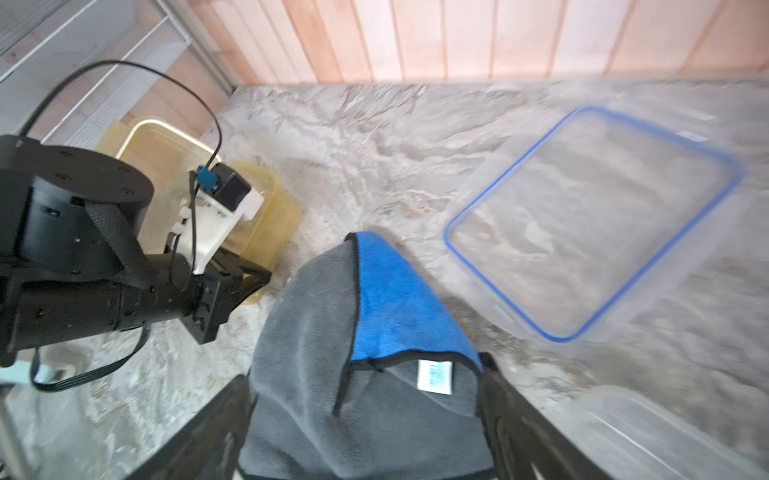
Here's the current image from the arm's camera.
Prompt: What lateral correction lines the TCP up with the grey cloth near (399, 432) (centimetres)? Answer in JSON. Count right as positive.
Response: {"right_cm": 2.6}

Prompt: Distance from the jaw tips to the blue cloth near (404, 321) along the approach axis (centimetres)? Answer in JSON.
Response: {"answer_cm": 12.9}

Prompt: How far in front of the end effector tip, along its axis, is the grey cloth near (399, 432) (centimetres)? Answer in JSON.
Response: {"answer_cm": 7.8}

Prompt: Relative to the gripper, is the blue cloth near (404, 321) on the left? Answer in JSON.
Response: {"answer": false}

